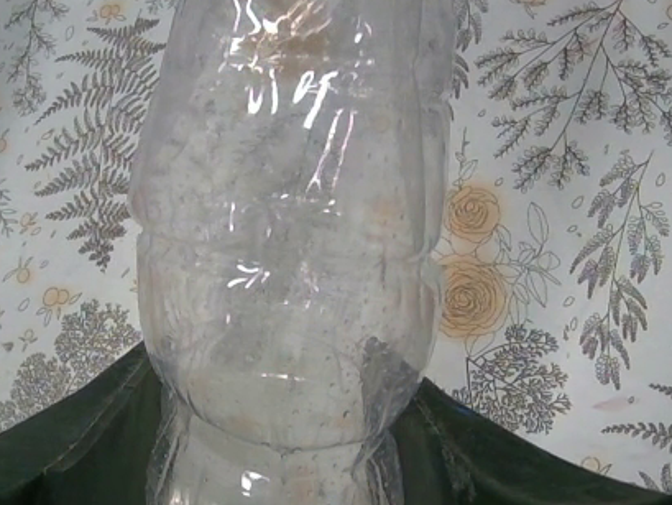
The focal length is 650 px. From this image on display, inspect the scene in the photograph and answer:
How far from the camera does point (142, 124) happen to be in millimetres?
367

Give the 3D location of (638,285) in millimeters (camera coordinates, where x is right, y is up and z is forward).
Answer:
(134, -15, 299)

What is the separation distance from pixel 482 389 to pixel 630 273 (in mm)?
83

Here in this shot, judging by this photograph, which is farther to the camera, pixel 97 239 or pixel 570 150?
pixel 97 239

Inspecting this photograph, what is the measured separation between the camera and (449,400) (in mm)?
106

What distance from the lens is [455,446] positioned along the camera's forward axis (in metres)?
0.087

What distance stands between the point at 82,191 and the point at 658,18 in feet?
1.028

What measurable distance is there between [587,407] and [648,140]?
0.417 ft

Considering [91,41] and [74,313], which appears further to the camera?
[91,41]

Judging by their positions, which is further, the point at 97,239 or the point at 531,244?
the point at 97,239

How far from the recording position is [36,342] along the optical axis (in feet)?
1.126

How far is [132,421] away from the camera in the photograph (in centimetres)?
10.2

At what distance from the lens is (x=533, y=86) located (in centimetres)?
33.2

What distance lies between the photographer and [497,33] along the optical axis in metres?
0.343

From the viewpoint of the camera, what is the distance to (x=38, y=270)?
1.164 feet

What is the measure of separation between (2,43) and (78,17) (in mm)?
55

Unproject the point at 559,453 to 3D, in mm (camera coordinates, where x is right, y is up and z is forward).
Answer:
(96, -87, 286)
